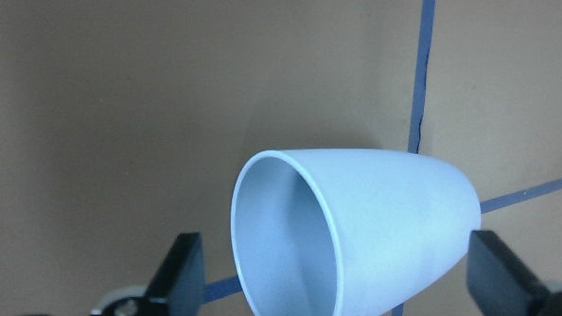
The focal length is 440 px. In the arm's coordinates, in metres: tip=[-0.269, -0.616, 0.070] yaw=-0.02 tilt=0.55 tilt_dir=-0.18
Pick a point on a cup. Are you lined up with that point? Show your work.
Cup: pixel (344, 231)
Going straight down, the gripper lands at: (334, 242)
Offset right in the picture ~ -0.001 m
Offset up in the picture ~ 0.009 m
Picture right, in the arm's axes = (cos(yaw), sin(yaw)) = (cos(-0.02), sin(-0.02)) = (1.000, -0.020)
Picture up, in the arm's axes = (-sin(yaw), cos(yaw)) = (0.020, 1.000)
Move = offset right * picture right + offset up * picture up = -0.001 * (1.000, -0.020) + 0.009 * (0.020, 1.000) = (-0.001, 0.009) m
Goal = tip + move = (-0.269, -0.616) + (-0.001, 0.009) = (-0.270, -0.607) m
Length of the move = sqrt((-0.001)**2 + 0.009**2) = 0.009 m
Lined up (within 0.02 m)? 0.009 < 0.02, so yes
